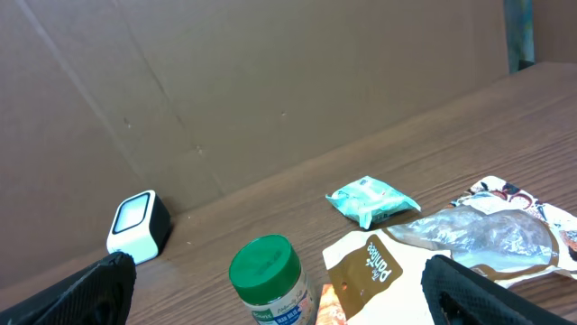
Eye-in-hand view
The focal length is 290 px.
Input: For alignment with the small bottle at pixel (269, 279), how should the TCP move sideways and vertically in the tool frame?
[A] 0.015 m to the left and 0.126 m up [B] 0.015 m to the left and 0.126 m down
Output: B
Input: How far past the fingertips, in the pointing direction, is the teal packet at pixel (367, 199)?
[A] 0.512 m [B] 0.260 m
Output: B
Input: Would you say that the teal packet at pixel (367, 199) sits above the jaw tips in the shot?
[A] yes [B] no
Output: A
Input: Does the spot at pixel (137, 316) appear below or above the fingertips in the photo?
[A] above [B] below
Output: B
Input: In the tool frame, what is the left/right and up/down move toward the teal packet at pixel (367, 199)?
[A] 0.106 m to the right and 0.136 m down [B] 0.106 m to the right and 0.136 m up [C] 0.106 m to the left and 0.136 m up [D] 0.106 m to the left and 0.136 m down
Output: A
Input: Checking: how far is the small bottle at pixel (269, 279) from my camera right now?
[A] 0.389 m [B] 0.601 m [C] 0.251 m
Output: C
